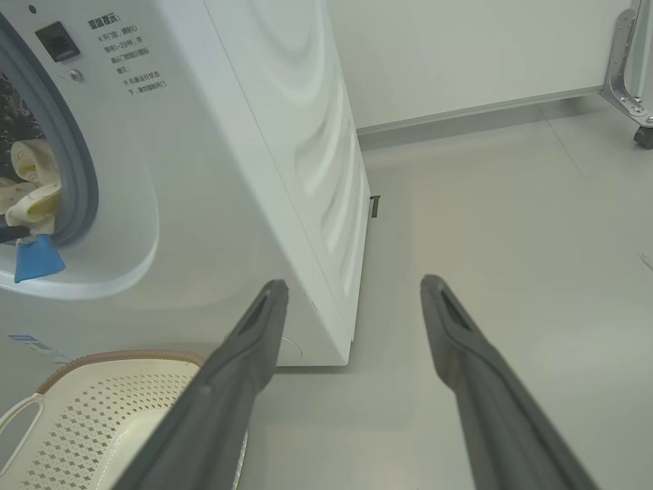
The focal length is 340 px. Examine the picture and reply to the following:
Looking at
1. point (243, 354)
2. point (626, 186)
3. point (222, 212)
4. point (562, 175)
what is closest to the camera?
point (243, 354)

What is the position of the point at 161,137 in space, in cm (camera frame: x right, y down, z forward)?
(-11.8, -7.7, 25.2)

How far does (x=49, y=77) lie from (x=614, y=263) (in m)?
0.711

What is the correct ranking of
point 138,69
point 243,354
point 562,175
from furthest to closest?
1. point 562,175
2. point 138,69
3. point 243,354

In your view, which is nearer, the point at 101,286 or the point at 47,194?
the point at 47,194

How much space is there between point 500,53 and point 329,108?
471 millimetres

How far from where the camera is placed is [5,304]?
497 millimetres

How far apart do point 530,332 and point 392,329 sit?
200 mm

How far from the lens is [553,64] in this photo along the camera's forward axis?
2.274ft

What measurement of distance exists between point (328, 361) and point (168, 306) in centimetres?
22.2

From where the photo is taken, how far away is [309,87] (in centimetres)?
41.3

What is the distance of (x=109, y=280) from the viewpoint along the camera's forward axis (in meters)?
0.431

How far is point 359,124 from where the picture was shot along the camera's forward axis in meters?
0.814

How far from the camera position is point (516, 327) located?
1.530ft

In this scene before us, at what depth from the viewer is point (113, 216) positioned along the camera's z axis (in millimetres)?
353

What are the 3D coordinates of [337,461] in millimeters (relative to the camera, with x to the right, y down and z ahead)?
(15, 276, 427)

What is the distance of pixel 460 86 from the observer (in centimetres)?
73.8

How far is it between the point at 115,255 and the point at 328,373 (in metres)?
0.325

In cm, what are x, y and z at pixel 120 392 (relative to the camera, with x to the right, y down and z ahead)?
(-30.6, 22.1, 52.4)

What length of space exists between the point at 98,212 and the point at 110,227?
0.020 meters

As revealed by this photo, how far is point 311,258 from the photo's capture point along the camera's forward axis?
379 millimetres

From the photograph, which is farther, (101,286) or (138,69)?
(101,286)
